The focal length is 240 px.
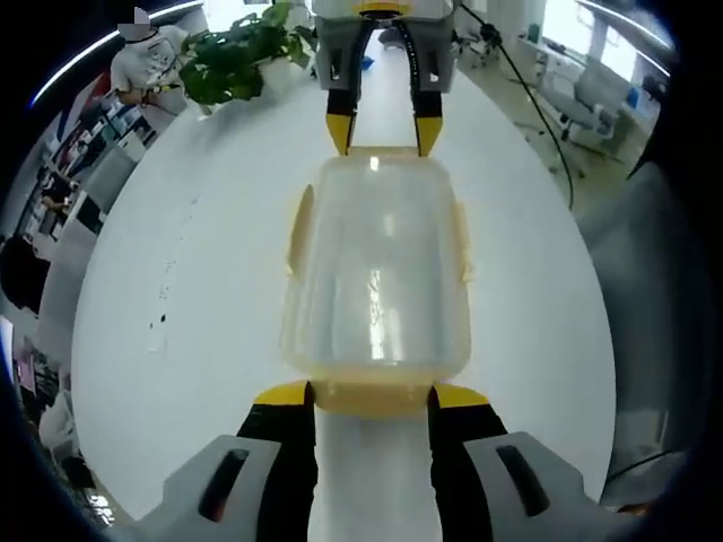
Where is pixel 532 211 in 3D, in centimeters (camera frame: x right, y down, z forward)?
(21.5, -7.7, 25.4)

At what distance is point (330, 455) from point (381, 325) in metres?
0.13

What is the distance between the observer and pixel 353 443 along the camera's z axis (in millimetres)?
170

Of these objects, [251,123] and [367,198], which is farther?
[251,123]

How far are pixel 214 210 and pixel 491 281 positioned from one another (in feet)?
1.28

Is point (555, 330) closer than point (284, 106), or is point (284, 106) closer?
point (555, 330)

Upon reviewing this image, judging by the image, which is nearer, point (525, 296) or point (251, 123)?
point (525, 296)

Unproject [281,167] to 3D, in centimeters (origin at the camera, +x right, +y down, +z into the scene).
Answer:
(-13.4, -15.8, 32.7)

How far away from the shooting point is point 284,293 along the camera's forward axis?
0.24m

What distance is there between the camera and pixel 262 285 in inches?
9.62

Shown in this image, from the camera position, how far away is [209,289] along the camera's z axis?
0.25m

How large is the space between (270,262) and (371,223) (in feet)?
0.41

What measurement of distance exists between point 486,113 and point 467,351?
451 millimetres

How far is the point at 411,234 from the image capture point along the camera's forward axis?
21.5cm

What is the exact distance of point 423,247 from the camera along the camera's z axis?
20.9 cm

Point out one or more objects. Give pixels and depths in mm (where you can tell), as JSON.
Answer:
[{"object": "yellow end latch", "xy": [373, 398], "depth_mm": 111}, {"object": "clear food container", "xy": [376, 265]}, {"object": "round white desk", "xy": [203, 282], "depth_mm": 254}, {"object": "potted plant", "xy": [232, 62]}]

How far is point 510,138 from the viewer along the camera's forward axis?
0.32 metres

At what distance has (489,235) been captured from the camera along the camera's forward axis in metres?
0.24
